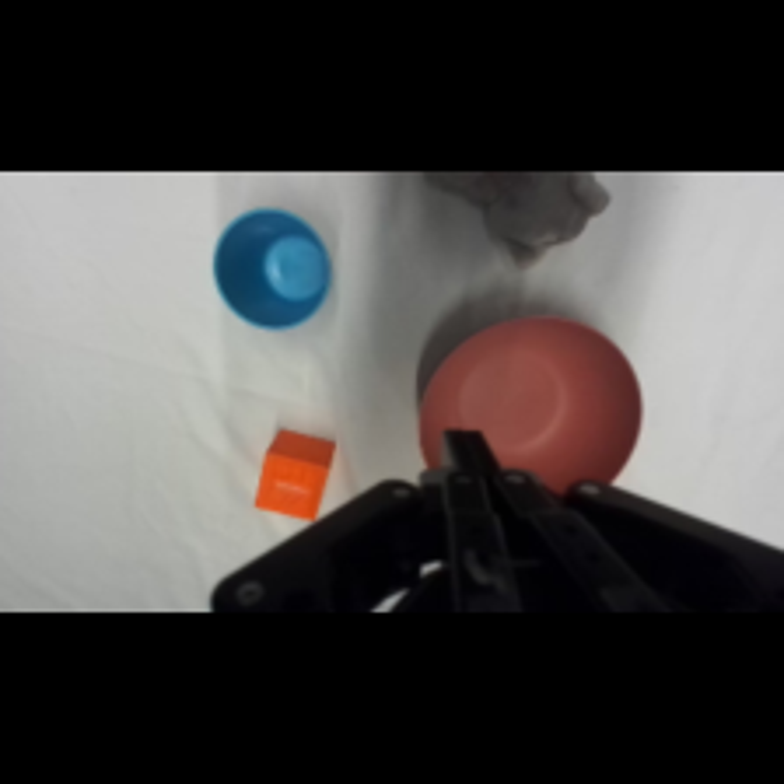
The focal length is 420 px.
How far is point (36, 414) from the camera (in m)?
0.40
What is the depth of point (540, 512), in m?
0.10
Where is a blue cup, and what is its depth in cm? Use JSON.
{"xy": [274, 267], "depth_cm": 35.7}
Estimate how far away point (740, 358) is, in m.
0.38
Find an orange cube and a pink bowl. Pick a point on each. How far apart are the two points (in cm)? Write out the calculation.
Orange cube: at (295, 474), depth ≈ 36.1 cm
Pink bowl: at (533, 404), depth ≈ 38.9 cm
Gap across the image ≈ 22.0 cm
Depth gap = 38.9 - 36.1 = 2.8 cm
Straight-line distance = √(gap across the image² + depth gap²) = √(22.0² + 2.8²) = 22.2 cm
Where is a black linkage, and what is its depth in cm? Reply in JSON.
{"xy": [463, 533], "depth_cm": 9.1}
